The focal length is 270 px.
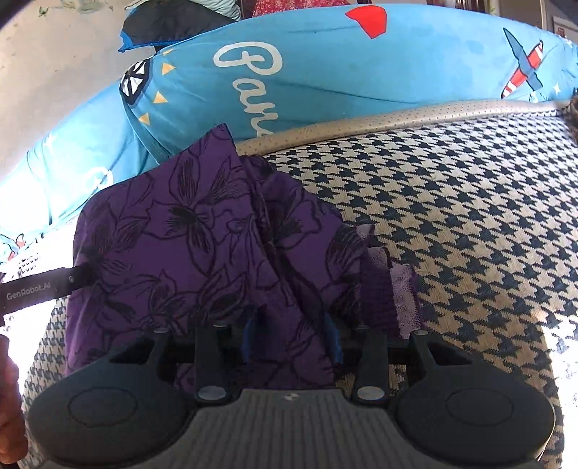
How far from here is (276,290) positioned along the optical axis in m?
0.147

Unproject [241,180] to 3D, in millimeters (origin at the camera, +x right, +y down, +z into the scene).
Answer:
(-37, -54, 199)

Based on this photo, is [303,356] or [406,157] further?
[406,157]

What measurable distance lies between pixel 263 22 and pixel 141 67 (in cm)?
17.8

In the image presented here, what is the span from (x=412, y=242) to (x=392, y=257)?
0.021 m

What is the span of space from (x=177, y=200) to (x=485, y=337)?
26.1 centimetres

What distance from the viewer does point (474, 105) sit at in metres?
0.280

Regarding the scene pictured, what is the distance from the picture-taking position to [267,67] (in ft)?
0.902

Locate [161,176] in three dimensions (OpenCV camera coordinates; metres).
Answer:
(-0.126, -0.073, 0.236)

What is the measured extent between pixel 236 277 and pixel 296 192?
0.249ft

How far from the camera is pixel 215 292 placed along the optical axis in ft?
0.541

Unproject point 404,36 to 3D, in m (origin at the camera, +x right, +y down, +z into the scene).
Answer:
(0.152, -0.287, 0.249)

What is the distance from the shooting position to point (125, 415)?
0.041 m

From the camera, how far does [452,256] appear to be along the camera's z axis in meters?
0.173

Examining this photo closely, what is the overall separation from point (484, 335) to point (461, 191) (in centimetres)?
13.2

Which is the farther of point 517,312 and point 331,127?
point 331,127

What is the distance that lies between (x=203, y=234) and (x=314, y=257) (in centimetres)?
8.7

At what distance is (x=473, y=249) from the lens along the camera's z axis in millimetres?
170

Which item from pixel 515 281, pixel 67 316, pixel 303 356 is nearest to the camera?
pixel 303 356

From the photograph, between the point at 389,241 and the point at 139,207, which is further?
the point at 139,207

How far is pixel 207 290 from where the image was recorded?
16.4 cm

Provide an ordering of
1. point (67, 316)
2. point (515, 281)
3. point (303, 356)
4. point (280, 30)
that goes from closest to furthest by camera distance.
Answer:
point (303, 356) → point (515, 281) → point (67, 316) → point (280, 30)

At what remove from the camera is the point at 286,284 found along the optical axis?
0.491 feet
